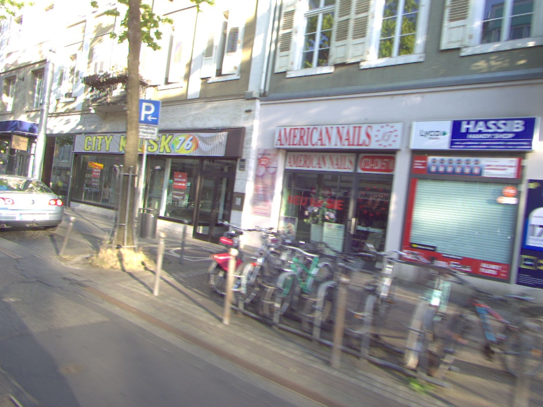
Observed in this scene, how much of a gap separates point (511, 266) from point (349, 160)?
4.29 meters

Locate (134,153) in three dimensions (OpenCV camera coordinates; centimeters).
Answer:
(-282, -100, 720)

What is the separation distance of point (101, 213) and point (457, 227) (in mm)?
13727

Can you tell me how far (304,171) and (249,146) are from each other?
74.7 inches

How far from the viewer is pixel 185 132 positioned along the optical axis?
38.7 ft

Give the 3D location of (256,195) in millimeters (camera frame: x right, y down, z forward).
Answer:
(-446, -242, 10218)

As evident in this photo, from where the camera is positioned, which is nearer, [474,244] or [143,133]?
[474,244]

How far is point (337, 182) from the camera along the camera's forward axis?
14.2 m

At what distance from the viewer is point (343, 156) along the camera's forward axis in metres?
8.88

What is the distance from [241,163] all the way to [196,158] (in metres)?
2.56

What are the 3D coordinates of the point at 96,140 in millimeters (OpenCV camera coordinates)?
(-7594, -2639, 15196)

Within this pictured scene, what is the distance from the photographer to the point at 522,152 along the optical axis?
6.30 m

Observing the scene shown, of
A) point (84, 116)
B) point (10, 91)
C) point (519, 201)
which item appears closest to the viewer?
point (519, 201)

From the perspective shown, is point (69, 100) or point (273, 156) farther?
point (69, 100)

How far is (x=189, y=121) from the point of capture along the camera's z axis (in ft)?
39.2

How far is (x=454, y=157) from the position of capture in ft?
23.1

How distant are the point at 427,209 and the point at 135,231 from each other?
20.9ft

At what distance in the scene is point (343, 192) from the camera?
1470 cm

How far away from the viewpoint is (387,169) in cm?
818

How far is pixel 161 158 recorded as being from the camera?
13383 millimetres

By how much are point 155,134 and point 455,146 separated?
6.88m

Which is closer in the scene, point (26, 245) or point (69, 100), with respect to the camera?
point (26, 245)

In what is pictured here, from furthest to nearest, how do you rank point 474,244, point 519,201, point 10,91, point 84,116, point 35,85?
point 10,91 > point 35,85 > point 84,116 > point 474,244 > point 519,201
